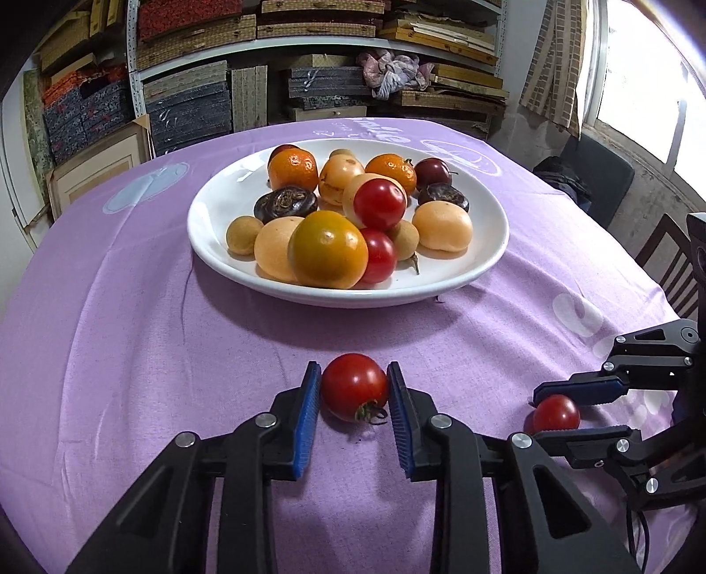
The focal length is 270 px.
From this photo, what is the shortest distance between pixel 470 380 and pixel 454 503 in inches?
3.82

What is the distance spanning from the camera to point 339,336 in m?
0.152

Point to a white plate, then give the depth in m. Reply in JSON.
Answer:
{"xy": [441, 287], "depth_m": 0.126}

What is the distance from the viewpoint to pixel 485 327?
0.509 ft

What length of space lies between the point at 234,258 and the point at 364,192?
9.7cm

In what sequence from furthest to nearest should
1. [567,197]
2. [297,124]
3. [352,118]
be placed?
[352,118]
[297,124]
[567,197]

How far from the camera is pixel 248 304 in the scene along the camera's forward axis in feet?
0.533

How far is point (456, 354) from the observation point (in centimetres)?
14.6

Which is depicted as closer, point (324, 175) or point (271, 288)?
point (271, 288)

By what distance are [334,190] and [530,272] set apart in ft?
0.567

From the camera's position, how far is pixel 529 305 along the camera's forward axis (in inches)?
6.86

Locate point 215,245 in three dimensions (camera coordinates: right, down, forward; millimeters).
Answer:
(-94, -37, 165)

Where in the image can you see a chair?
[671, 261]

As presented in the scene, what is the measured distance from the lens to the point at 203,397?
0.120m

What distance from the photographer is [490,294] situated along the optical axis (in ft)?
0.576

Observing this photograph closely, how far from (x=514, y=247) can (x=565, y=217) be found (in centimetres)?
18.6

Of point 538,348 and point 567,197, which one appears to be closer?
point 538,348

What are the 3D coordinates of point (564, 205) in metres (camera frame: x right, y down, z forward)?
(0.342, -0.154, 0.323)

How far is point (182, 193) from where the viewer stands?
27.2 cm
